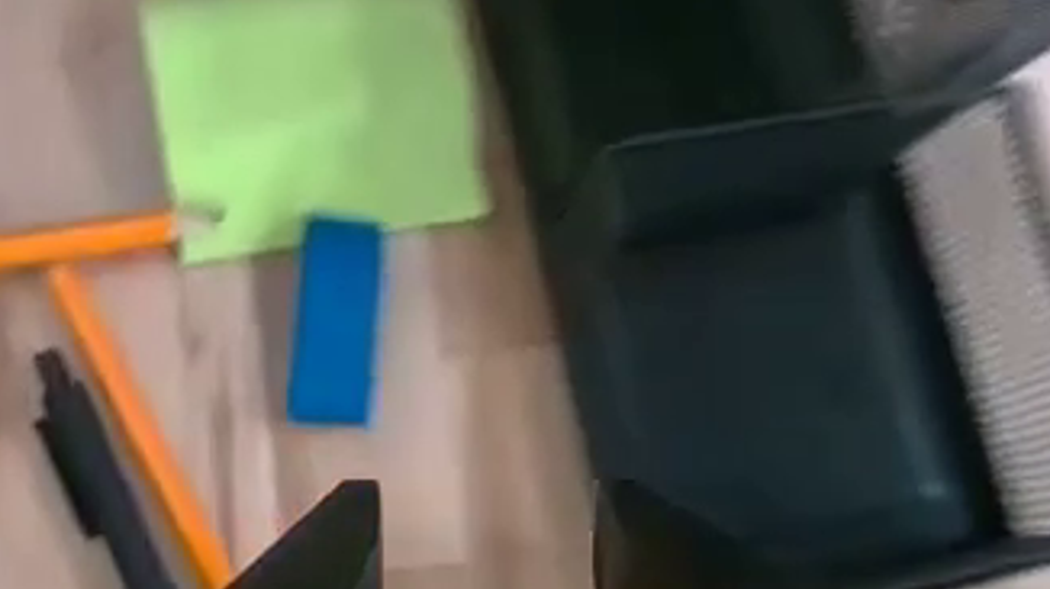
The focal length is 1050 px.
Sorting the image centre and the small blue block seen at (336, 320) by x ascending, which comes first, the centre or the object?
the object
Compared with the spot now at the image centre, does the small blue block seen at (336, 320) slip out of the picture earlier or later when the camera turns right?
earlier
